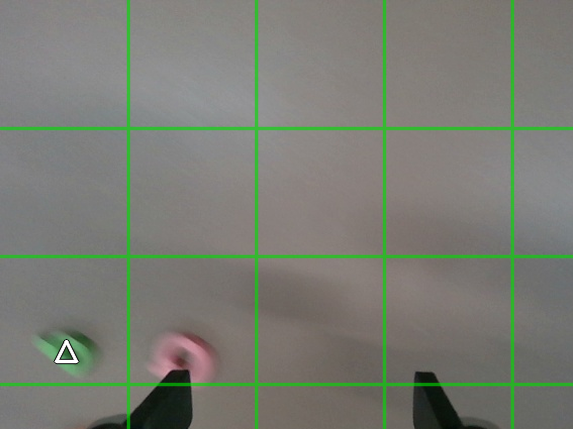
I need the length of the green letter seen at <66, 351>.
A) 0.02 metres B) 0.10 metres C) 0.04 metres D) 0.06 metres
C)
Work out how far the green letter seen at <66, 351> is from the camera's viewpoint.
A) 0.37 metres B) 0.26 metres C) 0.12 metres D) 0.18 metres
B)
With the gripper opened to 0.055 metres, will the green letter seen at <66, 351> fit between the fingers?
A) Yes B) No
A)
